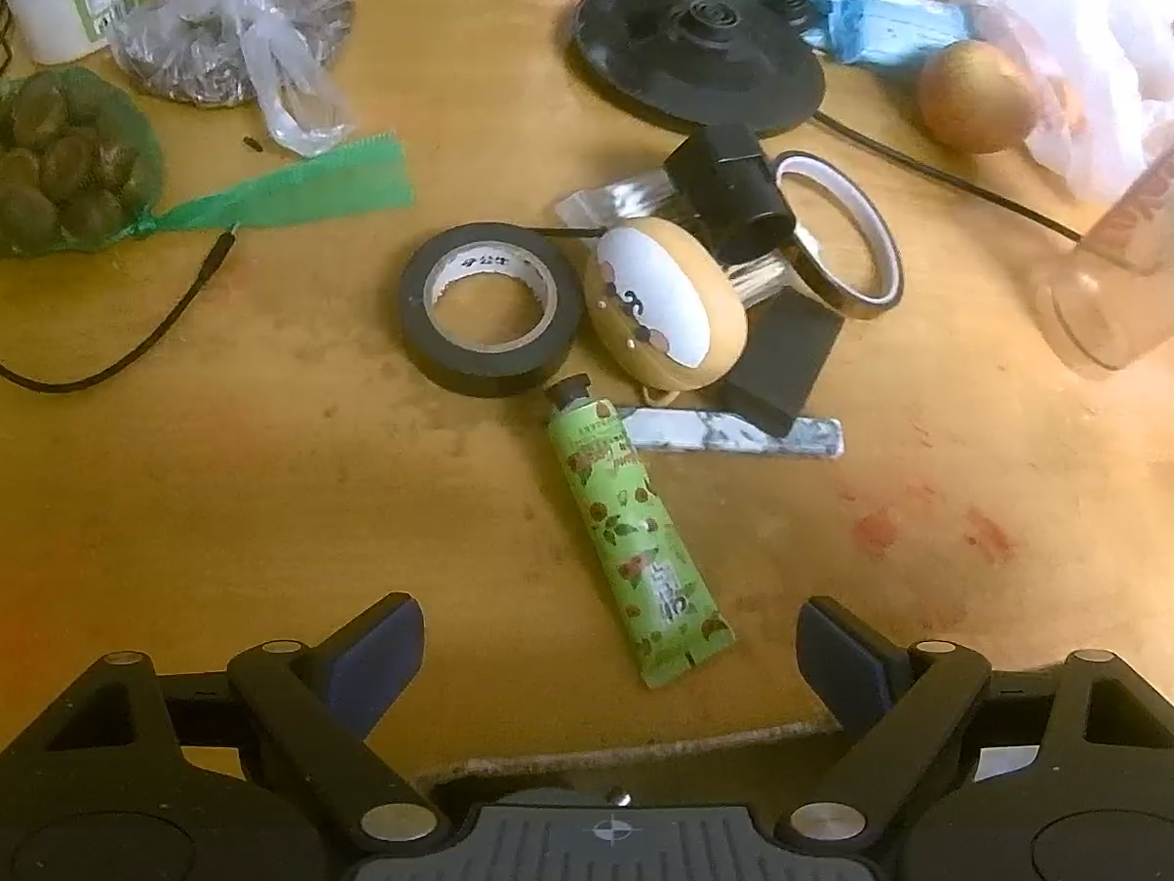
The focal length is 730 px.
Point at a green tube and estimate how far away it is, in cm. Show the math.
Location: (633, 533)
Endpoints: (553, 387), (693, 668)
Span in pixels = sqrt((693 - 553)^2 + (668 - 387)^2) = 314 px
True span: about 11.1 cm
Depth = focal length * true span / span in pixels = 730 * 11.1 / 314 = 25.8 cm
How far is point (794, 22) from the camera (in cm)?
40.2
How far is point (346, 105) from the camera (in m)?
0.31
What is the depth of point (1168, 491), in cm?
33.6
